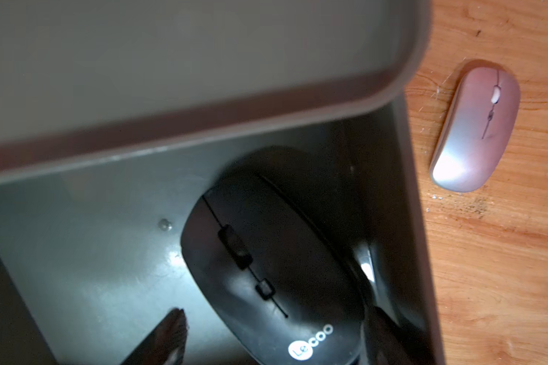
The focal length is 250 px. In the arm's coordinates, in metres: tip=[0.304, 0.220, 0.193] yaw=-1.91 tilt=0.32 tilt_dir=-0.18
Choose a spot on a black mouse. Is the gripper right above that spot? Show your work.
Black mouse: pixel (280, 290)
Going straight down, the gripper lands at: (279, 321)
Gap right in the image ≈ 0.001 m
Gap up in the image ≈ 0.012 m
Image right, in the arm's axes = (cos(yaw), sin(yaw)) = (cos(-1.91), sin(-1.91)) = (-0.333, -0.943)
Image up, in the arm's axes = (-sin(yaw), cos(yaw)) = (0.943, -0.333)
Move = gap right * image right + gap up * image up = 0.001 * (-0.333, -0.943) + 0.012 * (0.943, -0.333) = (0.011, -0.005) m
Target = tip + move = (0.304, 0.220) + (0.011, -0.005) = (0.315, 0.215) m
Length of the move = sqrt(0.011^2 + (-0.005)^2) = 0.012 m
Lined up (within 0.02 m)? 0.012 < 0.02, so yes
